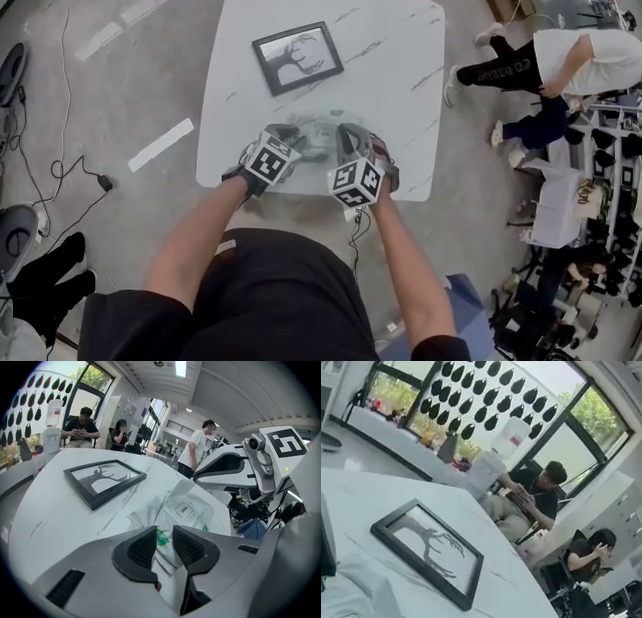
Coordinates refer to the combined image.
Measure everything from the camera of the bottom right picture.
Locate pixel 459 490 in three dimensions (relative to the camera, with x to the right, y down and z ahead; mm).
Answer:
(-76, 3, 621)

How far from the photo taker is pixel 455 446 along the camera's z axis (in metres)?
2.37

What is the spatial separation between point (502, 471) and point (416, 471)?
116.0 centimetres

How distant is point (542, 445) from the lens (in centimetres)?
256.9

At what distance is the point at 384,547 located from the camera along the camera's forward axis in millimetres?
213

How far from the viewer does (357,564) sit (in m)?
0.14

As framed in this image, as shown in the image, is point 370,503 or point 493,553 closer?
point 370,503

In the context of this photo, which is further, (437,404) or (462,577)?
(437,404)

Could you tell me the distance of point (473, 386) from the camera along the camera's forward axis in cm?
235.6

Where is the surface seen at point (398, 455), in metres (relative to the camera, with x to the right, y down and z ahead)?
(-1.129, -0.536, 2.296)

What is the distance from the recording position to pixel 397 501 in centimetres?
32.0

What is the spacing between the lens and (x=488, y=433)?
8.385ft

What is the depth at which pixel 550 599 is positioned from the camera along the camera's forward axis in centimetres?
148.4

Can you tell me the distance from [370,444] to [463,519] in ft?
7.96

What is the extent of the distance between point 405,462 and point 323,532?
2.43 meters

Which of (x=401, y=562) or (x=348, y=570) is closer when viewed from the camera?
(x=348, y=570)

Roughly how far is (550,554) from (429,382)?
281.2cm
